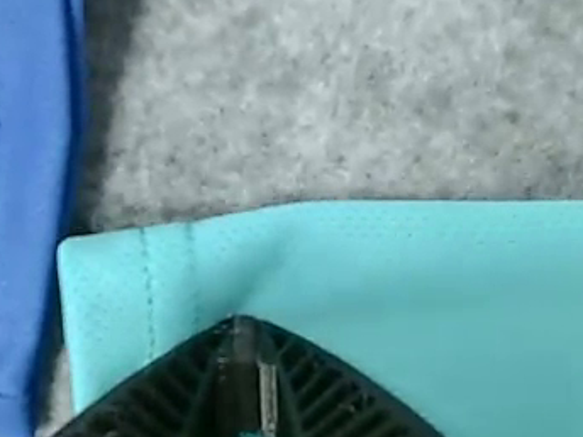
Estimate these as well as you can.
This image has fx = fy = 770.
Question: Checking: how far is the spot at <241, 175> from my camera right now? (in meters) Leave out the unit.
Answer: 0.119

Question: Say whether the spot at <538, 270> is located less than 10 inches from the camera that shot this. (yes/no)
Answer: yes

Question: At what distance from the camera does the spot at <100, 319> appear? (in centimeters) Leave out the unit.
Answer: 11.6

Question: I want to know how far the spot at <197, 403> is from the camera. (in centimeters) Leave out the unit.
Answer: 10.2

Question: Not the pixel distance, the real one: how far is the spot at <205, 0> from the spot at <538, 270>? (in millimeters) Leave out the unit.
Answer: 65

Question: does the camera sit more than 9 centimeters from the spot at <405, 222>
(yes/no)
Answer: yes

